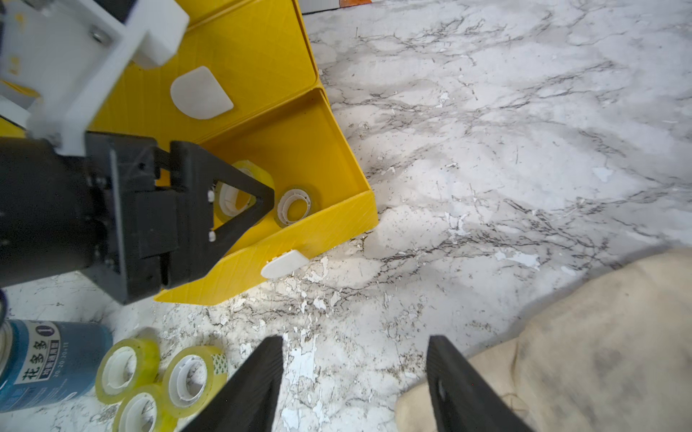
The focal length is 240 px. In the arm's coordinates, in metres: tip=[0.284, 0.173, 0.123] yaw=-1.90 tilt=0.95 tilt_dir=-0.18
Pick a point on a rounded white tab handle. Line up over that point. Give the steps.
Rounded white tab handle: at (285, 264)
Going straight down, the gripper lands at: (377, 350)
Error right in the picture: about -0.071 m
Error up in the picture: about 0.060 m
Picture right, in the arm's axes = (cos(yaw), sin(yaw)) = (cos(-1.90), sin(-1.90)) = (-0.323, -0.946)
Picture up, in the arm's axes = (-sin(yaw), cos(yaw)) = (0.946, -0.323)
Move = error right * picture right + error up * picture up = -0.071 * (-0.323, -0.946) + 0.060 * (0.946, -0.323) = (0.080, 0.048) m
Goal = tip + move = (0.284, 0.173) + (0.080, 0.048) = (0.364, 0.221) m
Distance to move = sqrt(0.080^2 + 0.048^2) = 0.093 m
Lined up to begin with (within 0.02 m)? 0.093 >= 0.02, so no
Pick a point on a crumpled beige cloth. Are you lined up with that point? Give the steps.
Crumpled beige cloth: at (599, 337)
Going straight down, the gripper lands at: (377, 350)
Error right in the picture: about 0.154 m
Error up in the picture: about 0.010 m
Picture right, in the arm's axes = (cos(yaw), sin(yaw)) = (cos(-1.90), sin(-1.90)) = (-0.323, -0.946)
Picture up, in the arm's axes = (-sin(yaw), cos(yaw)) = (0.946, -0.323)
Move = error right * picture right + error up * picture up = 0.154 * (-0.323, -0.946) + 0.010 * (0.946, -0.323) = (-0.040, -0.149) m
Goal = tip + move = (0.284, 0.173) + (-0.040, -0.149) = (0.244, 0.024) m
Distance to move = sqrt((-0.040)^2 + (-0.149)^2) = 0.154 m
Lined up (within 0.02 m)? 0.154 >= 0.02, so no
